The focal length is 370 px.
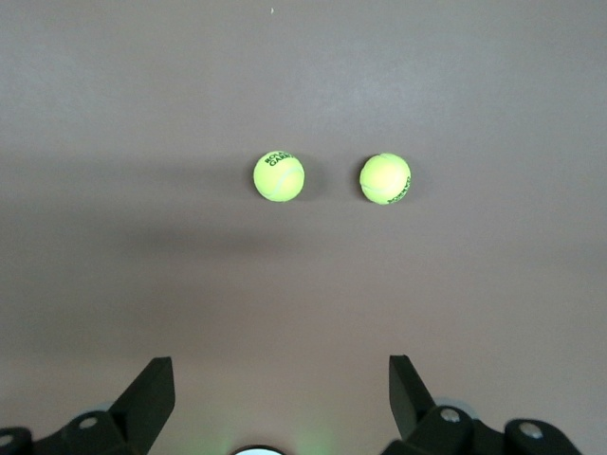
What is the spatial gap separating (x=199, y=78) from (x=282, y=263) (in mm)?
286

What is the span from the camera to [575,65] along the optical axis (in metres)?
0.49

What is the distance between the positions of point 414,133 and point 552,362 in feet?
1.50

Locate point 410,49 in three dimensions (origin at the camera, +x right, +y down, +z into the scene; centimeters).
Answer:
(13.8, -23.7, 48.2)

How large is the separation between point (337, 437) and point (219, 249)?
40.1 centimetres

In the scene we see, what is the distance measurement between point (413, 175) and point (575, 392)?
48.6 cm

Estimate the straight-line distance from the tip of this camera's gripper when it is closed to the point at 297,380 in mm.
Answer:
495

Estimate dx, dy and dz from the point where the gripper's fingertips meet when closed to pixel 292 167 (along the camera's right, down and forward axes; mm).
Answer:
(-6, -139, 306)

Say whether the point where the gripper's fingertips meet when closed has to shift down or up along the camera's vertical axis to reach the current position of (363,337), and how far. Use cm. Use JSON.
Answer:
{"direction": "down", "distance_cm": 11.8}

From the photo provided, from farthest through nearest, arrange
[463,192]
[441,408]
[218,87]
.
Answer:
1. [463,192]
2. [218,87]
3. [441,408]

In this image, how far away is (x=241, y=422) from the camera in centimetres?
64.0

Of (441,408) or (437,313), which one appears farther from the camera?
(437,313)

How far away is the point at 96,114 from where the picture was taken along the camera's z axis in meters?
0.50

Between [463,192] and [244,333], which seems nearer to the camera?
[463,192]

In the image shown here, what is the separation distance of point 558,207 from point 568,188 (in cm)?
3.0

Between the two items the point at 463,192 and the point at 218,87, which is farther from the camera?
the point at 463,192

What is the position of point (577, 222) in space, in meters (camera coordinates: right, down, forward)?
(0.409, -0.010, 0.547)

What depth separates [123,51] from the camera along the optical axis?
480mm

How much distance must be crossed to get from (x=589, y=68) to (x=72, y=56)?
0.69m

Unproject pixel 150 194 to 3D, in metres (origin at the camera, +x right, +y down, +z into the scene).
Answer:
(-0.226, -0.050, 0.531)

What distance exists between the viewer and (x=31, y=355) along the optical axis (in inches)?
23.72

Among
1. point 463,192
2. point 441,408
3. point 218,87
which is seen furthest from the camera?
point 463,192

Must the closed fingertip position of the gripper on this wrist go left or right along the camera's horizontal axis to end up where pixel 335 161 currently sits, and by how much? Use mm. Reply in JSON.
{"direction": "right", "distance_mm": 53}

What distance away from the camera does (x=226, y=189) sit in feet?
1.74

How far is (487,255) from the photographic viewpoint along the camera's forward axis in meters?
0.56

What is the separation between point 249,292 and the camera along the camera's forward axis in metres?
0.57

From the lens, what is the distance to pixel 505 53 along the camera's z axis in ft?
1.59
